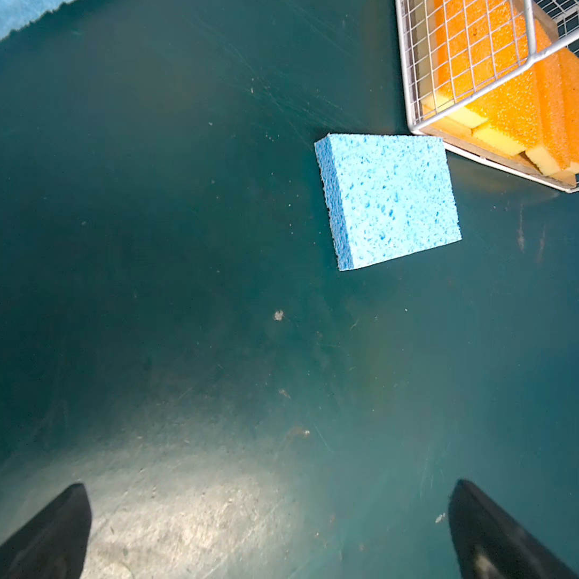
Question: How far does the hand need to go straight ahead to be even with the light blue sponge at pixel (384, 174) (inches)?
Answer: 6.7 inches

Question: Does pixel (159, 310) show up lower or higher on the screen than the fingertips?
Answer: higher

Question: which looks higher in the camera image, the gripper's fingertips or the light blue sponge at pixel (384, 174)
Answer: the light blue sponge at pixel (384, 174)

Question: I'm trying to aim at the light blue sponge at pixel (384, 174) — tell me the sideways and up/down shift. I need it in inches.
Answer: right by 3.0 inches / up by 1.8 inches

